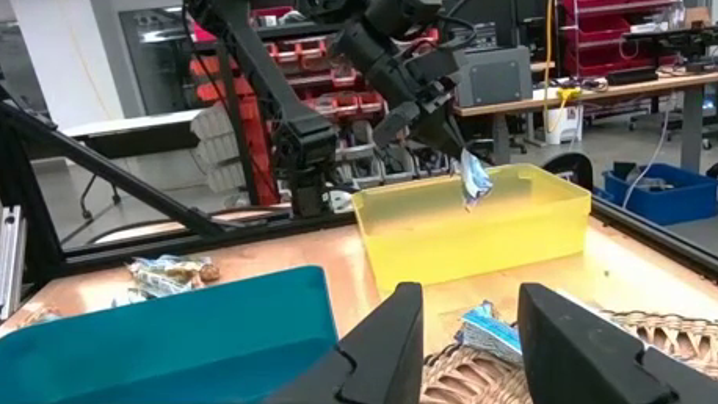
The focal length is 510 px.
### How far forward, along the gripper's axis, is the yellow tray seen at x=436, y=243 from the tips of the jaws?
38.4 cm.

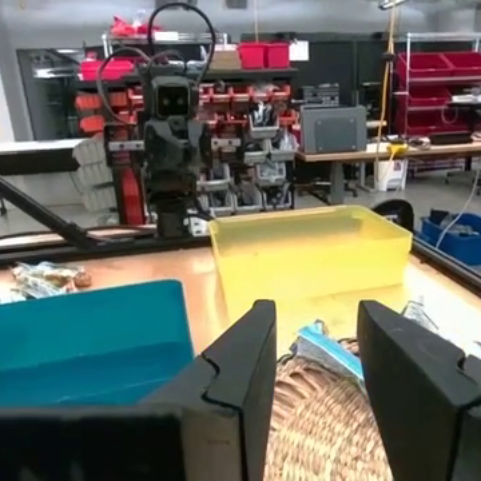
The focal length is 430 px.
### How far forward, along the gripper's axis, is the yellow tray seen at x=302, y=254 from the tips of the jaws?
39.1 cm.

